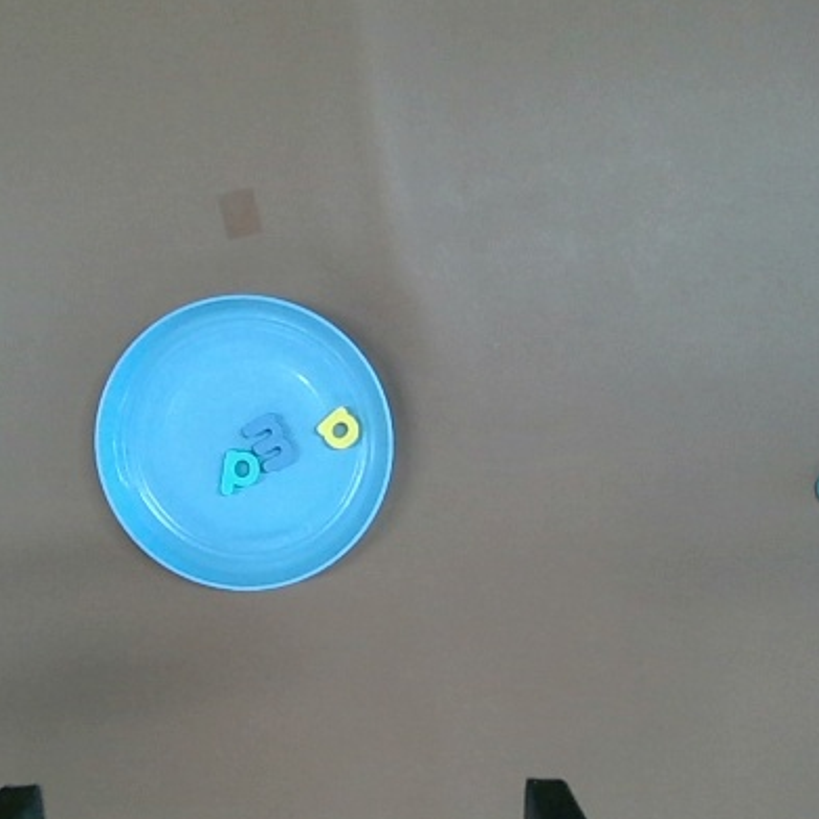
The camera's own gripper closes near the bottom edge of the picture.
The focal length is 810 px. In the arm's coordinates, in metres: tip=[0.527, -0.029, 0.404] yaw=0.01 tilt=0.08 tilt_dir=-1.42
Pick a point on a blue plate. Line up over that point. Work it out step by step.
Blue plate: pixel (229, 361)
Going straight down, the gripper lands at: (318, 483)
Offset right in the image ≈ -0.058 m
Offset up in the image ≈ 0.085 m
Image right, in the arm's axes = (cos(yaw), sin(yaw)) = (cos(0.01), sin(0.01)) = (1.000, 0.010)
Image up, in the arm's axes = (-sin(yaw), cos(yaw)) = (-0.010, 1.000)
Move = offset right × image right + offset up × image up = -0.058 × (1.000, 0.010) + 0.085 × (-0.010, 1.000) = (-0.059, 0.084) m
New position = tip + move = (0.527, -0.029) + (-0.059, 0.084) = (0.468, 0.055) m
Distance to move = √((-0.059)² + 0.084²) = 0.103 m
Lined up already (within 0.02 m)? 0.103 ≥ 0.02, so no
